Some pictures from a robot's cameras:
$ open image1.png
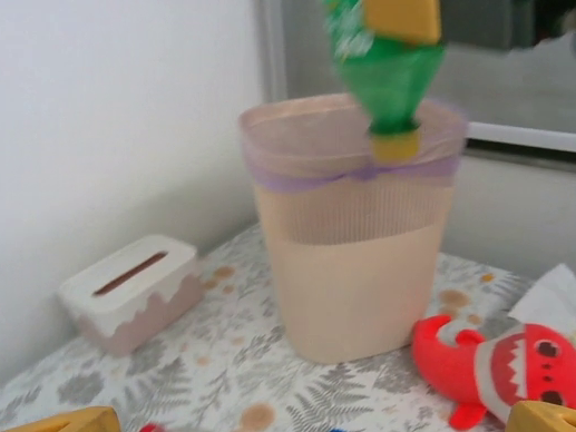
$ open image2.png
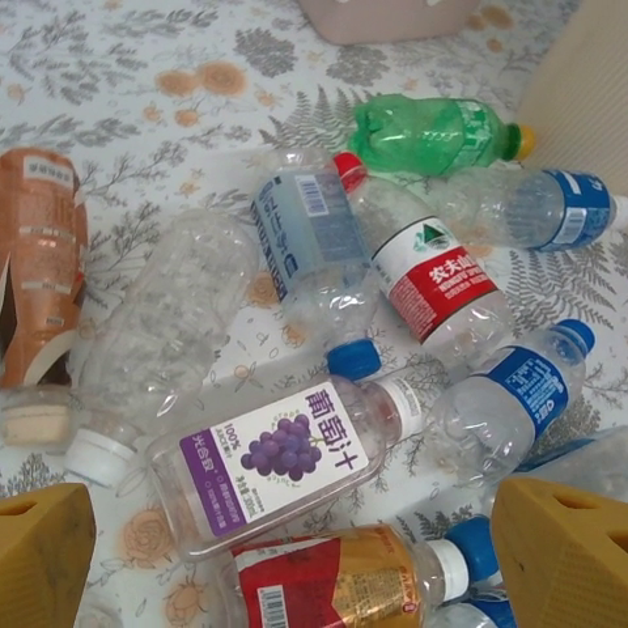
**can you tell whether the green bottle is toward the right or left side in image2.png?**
right

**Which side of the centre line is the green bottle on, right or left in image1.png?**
right

